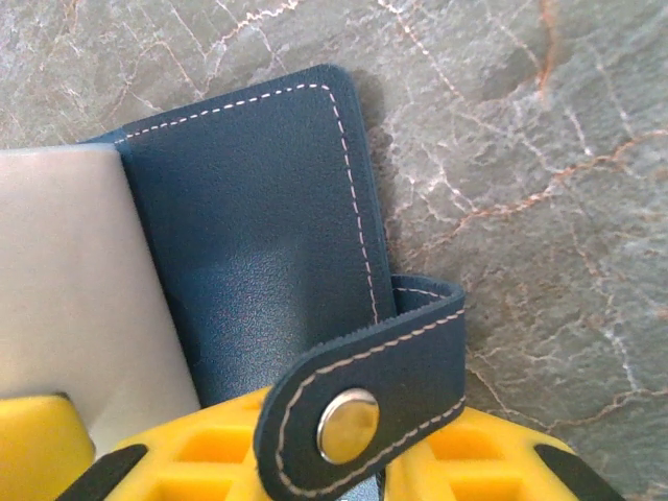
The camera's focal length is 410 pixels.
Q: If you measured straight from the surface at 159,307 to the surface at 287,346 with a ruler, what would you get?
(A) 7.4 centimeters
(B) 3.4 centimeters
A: B
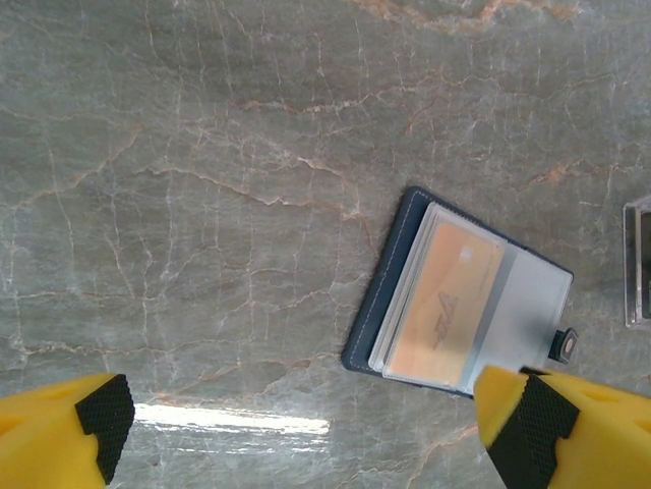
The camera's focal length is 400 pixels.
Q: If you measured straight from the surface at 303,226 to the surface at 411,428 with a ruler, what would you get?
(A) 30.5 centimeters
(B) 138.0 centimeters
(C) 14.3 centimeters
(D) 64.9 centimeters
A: C
